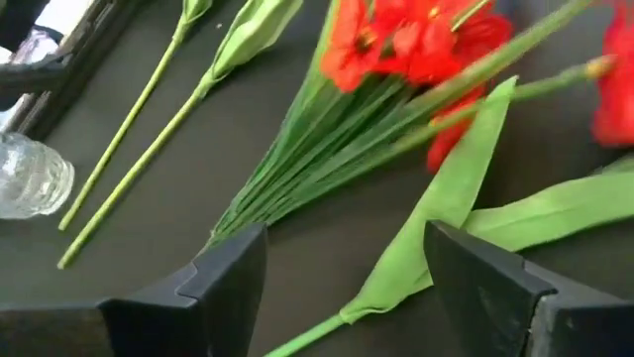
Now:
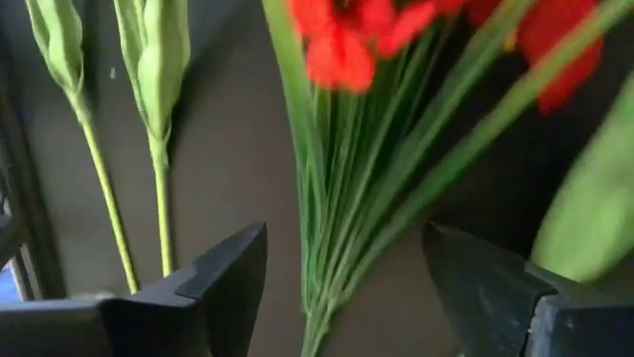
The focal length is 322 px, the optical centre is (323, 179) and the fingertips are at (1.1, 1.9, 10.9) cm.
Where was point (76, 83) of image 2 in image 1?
[192, 16]
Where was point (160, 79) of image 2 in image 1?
[245, 42]
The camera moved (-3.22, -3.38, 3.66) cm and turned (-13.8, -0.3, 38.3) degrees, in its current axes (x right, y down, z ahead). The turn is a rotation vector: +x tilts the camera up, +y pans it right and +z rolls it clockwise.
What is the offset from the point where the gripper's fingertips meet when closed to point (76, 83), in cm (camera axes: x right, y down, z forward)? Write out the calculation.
Match in image 1: (192, 16)
Lens distortion: small
Without the rotation = (192, 16) rotated by (13.8, 0.3, -38.3) degrees = (70, 50)
Parallax in y = 50 − 83 = -33 px
Pixels from centre = 50 − 179 = -129 px
Depth = (focal length × move down − pixels from centre × move ahead) / parallax = (322 × (-3.38) − (-129) × 3.66) / (-33) = (-1088.36 − (-472.14)) / (-33) = -616.22 / (-33) = 18.7 cm
Right of the camera ≈ -14.5 cm
Down from the camera ≈ -5.6 cm
Offset = (right, down, depth) − fingertips = (-14.5, -5.6, 18.7) − (1.1, 1.9, 10.9) = (-15.6, -7.5, 7.8) cm
Between the fingers? no
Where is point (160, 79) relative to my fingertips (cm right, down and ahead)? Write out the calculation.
Match in image 1: (245, 42)
Lens distortion: small
Without the rotation = (245, 42) rotated by (13.8, 0.3, -38.3) degrees = (135, 37)
Parallax in y = 37 − 79 = -42 px
Pixels from centre = 37 − 179 = -142 px
Depth = (focal length × move down − pixels from centre × move ahead) / parallax = (322 × (-3.38) − (-142) × 3.66) / (-42) = (-1088.36 − (-519.72)) / (-42) = -568.64 / (-42) = 13.5 cm
Right of the camera = (x − centre x) × depth / focal length = (160 − 323) × 13.5 / 322 = -6.8 cm
Down from the camera = (y − centre y) × depth / focal length = (79 − 179) × 13.5 / 322 = -4.2 cm
Offset = (right, down, depth) − fingertips = (-6.8, -4.2, 13.5) − (1.1, 1.9, 10.9) = (-7.9, -6.1, 2.6) cm
Between the fingers? no
